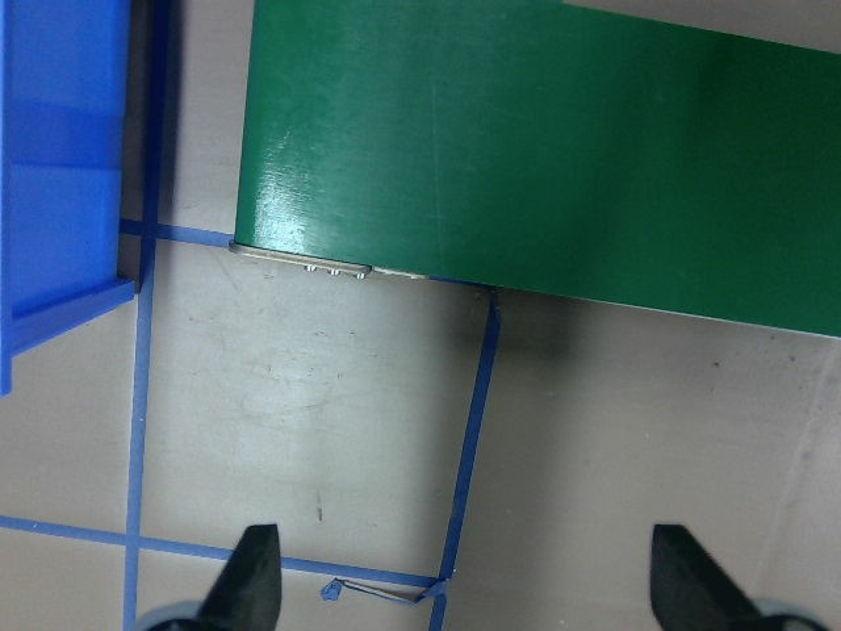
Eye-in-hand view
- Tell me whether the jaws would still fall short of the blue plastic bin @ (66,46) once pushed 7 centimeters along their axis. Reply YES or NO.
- YES.
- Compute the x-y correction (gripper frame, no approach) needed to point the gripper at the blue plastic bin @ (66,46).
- Left: 19.7 centimeters and up: 18.0 centimeters.
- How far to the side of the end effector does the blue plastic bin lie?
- Left: 19.7 centimeters.
